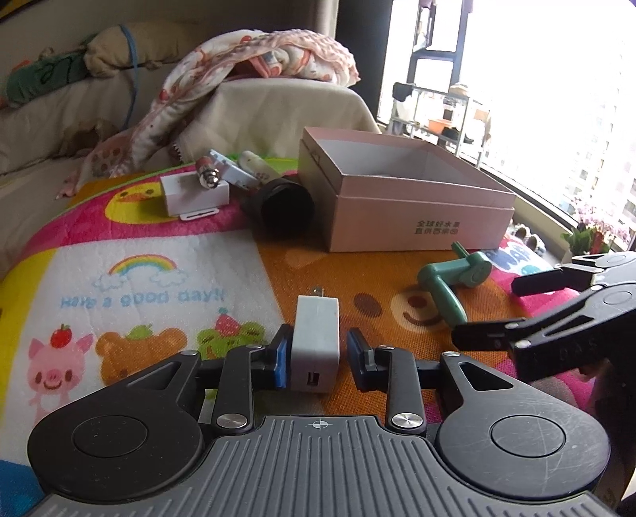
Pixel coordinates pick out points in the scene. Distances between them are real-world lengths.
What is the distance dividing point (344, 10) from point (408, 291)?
1082 mm

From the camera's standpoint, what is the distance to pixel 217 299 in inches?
7.55

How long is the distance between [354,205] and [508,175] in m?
2.431

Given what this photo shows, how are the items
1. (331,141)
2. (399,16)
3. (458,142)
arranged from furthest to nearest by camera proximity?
1. (399,16)
2. (458,142)
3. (331,141)

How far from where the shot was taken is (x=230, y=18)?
2.566ft

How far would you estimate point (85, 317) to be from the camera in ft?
0.498

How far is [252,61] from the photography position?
0.410 meters

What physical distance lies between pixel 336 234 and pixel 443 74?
116.66 inches

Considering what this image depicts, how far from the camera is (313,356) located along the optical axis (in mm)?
118

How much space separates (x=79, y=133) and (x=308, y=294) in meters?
0.937

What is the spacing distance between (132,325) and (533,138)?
105.29 inches

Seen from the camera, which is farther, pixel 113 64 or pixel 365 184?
pixel 113 64

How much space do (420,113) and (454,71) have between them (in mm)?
560

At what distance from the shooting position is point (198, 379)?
0.079 m

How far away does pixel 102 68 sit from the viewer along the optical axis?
634 millimetres

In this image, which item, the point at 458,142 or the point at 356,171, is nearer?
the point at 356,171

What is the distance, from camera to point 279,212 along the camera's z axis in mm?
248

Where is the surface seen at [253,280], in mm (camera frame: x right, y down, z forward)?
(-47, 13, 212)

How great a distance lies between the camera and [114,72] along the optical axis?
2.233ft

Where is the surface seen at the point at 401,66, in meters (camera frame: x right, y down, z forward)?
(0.938, -2.224, 2.756)

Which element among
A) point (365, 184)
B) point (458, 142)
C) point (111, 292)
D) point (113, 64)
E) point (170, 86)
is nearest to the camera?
point (111, 292)

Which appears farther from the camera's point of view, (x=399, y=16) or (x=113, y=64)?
(x=399, y=16)

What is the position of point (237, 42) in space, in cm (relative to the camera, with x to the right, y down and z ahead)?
(-16.2, -44.0, 46.0)
